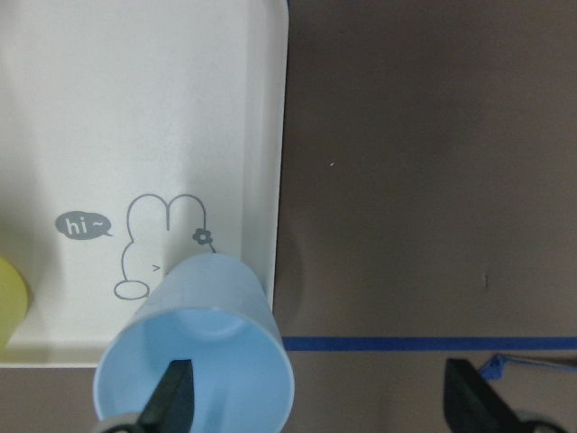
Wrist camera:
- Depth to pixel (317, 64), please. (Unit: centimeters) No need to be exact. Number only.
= 21
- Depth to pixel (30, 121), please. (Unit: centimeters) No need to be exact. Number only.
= 20
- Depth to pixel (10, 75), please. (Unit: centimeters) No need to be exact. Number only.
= 19
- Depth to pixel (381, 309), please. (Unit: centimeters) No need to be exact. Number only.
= 25
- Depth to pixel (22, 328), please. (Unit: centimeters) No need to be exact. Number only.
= 23
